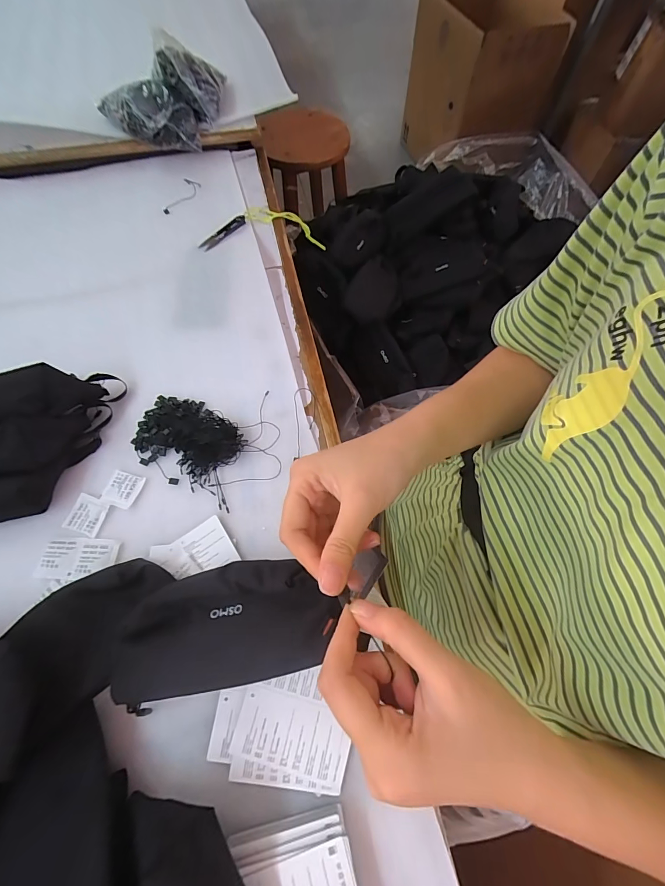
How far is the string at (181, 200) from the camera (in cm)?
63.3
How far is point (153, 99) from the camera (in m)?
0.580
